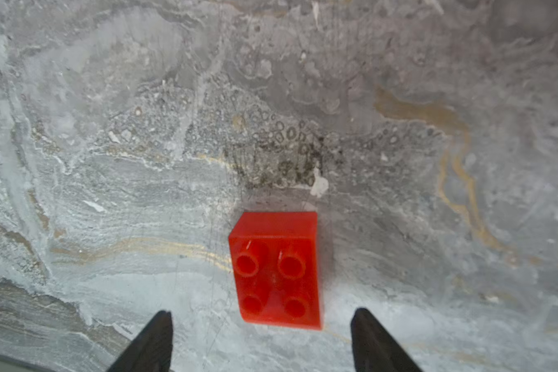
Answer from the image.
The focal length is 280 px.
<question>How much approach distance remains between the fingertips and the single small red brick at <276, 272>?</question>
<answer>14 millimetres</answer>
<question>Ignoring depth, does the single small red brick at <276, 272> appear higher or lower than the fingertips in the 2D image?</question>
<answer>higher</answer>
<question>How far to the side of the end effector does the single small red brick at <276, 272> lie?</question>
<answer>right: 4 millimetres</answer>
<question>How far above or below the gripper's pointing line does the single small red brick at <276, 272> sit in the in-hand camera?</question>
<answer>up: 9 millimetres</answer>
